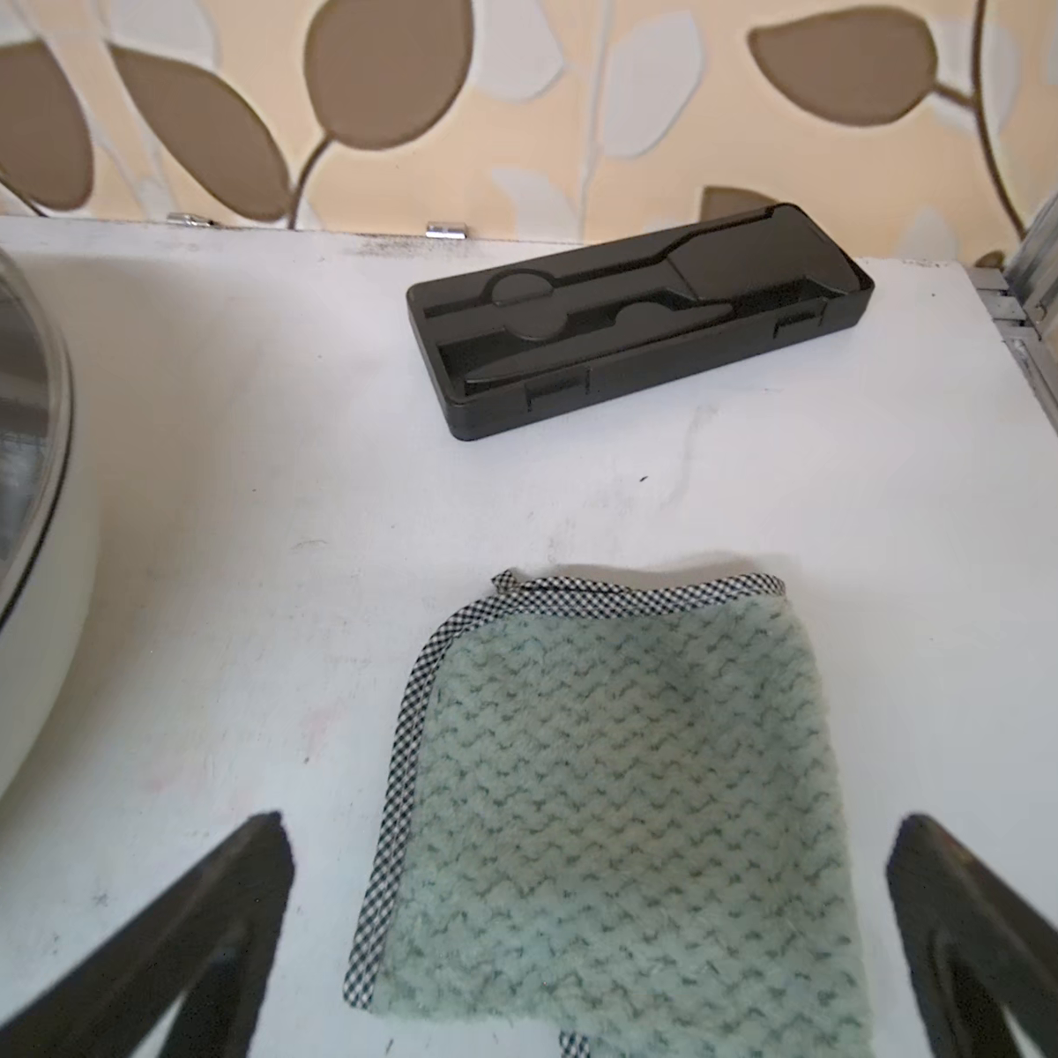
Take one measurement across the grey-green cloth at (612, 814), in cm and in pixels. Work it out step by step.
Actual size ≈ 14.8 cm
Edge pixels: (383, 814), (842, 814)
Size in pixels = 842 - 383 = 459 px
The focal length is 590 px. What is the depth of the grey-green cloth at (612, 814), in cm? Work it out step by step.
Distance = focal length × actual size / size in pixels = 590 × 14.8 / 459 = 19.0 cm
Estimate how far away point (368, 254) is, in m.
0.356
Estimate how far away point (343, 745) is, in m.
0.201
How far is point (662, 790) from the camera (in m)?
0.196
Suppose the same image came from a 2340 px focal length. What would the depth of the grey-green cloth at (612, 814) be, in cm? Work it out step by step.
Distance = focal length × actual size / size in pixels = 2340 × 14.8 / 459 = 75.5 cm
